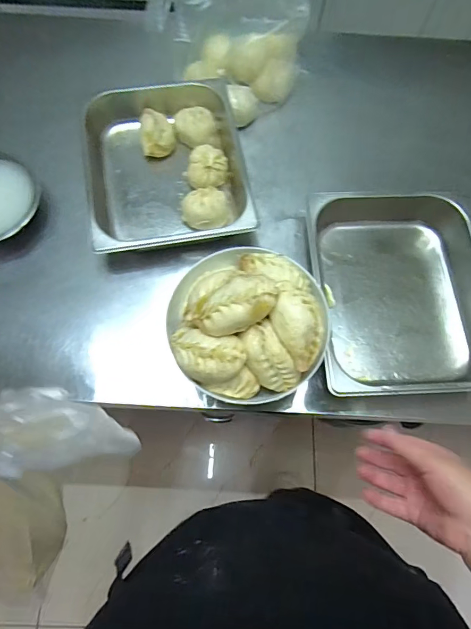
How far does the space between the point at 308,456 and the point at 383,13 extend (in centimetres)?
163.8

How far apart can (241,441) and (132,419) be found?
36.8cm

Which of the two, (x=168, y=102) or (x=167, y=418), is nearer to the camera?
(x=168, y=102)

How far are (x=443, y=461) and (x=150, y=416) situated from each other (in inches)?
43.30

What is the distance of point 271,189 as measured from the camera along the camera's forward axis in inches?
28.46

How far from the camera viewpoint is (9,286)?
64.2cm

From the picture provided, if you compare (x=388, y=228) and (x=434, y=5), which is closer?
(x=388, y=228)

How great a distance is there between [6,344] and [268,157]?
21.58 inches

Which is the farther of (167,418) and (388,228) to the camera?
(167,418)

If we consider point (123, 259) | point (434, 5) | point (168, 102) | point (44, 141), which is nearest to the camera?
point (123, 259)

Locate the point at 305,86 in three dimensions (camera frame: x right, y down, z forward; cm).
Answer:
(14.1, -45.8, 80.9)

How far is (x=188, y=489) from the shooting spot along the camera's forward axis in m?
1.317

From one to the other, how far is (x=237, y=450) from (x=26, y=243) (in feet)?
3.070

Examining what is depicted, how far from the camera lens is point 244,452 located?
132.3 cm

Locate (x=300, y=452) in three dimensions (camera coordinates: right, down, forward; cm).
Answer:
(21.2, 44.9, 130.7)

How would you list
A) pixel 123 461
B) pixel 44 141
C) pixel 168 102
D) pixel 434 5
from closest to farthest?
pixel 44 141 < pixel 168 102 < pixel 123 461 < pixel 434 5

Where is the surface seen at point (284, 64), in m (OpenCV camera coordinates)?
(0.090, -0.458, 0.738)

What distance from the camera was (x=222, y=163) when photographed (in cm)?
69.4

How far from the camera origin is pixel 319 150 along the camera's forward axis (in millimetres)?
771

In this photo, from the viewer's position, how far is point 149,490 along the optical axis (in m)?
1.313

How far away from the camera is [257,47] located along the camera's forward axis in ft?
2.312

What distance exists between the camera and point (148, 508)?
1298mm

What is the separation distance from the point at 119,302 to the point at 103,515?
0.927m
